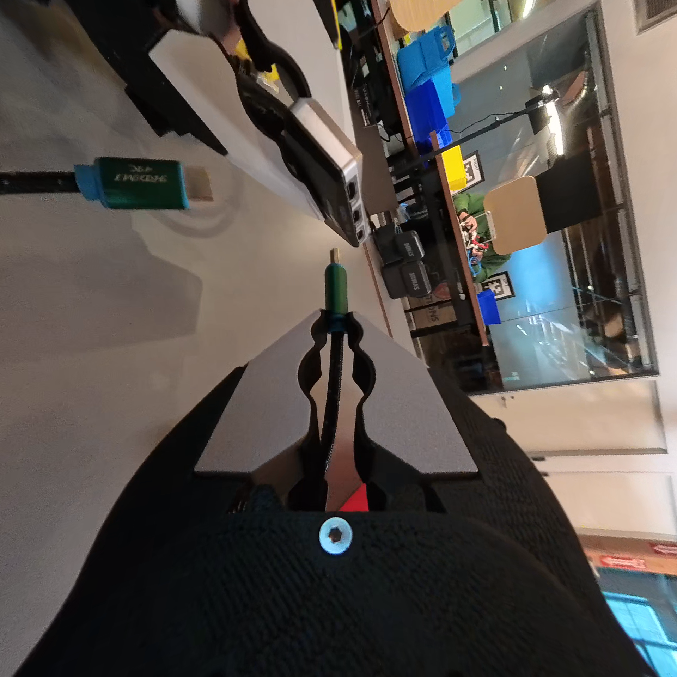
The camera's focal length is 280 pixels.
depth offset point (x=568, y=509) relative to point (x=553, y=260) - 23.4 inches
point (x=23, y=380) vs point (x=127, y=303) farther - point (x=127, y=303)
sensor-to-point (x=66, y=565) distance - 4.6 inches
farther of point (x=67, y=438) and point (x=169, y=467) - point (x=67, y=438)
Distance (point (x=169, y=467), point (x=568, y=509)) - 214.5 inches
